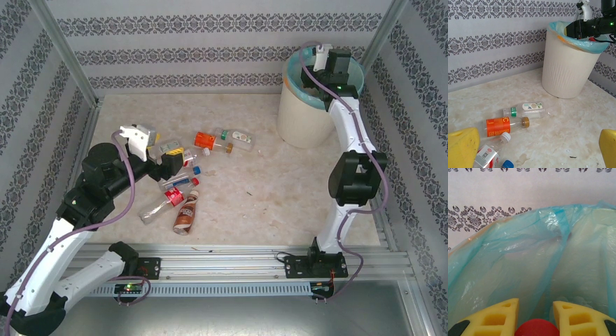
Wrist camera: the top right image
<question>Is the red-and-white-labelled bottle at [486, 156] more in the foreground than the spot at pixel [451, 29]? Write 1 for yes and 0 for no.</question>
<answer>1</answer>
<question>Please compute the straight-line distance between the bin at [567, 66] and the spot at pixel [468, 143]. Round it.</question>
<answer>Somewhere around 52 centimetres.</answer>
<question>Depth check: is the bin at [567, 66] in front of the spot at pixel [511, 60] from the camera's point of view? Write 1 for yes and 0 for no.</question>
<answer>1</answer>
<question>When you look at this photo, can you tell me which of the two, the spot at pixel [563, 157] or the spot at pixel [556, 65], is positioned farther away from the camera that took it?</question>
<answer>I'd go with the spot at pixel [556, 65].</answer>
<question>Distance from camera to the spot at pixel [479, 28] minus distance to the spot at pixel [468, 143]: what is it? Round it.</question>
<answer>The spot at pixel [479, 28] sits 49 centimetres further back.</answer>
